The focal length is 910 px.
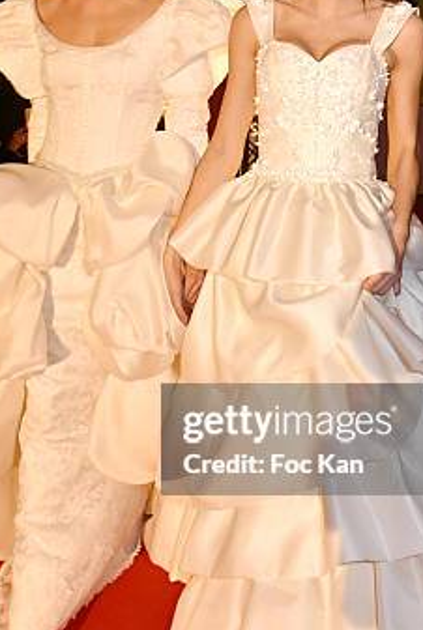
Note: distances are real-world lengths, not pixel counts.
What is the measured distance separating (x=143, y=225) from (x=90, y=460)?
667mm

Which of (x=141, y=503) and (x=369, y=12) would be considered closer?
(x=369, y=12)

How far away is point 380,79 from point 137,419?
102 cm

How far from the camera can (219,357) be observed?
2029mm

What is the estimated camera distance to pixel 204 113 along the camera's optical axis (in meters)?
2.31

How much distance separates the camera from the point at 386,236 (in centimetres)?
198

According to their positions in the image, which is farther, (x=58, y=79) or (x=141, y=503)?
(x=141, y=503)

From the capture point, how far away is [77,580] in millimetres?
2475

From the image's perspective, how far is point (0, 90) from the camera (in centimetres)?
614

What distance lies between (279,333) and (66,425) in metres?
0.72

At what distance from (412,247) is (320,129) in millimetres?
365

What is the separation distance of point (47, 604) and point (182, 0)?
5.12ft

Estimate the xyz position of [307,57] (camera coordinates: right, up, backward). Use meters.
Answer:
(0.23, 0.60, -2.10)

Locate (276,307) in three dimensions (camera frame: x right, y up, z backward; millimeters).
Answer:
(138, 17, -1952)

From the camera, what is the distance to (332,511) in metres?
1.89

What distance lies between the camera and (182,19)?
2.23 meters

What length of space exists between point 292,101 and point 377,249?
0.44 metres

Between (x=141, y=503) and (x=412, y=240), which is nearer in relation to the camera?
(x=412, y=240)

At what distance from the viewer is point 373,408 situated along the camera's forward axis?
1.93m

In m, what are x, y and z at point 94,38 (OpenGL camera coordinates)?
(-0.29, 0.69, -2.26)

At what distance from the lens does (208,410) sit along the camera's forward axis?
2076mm
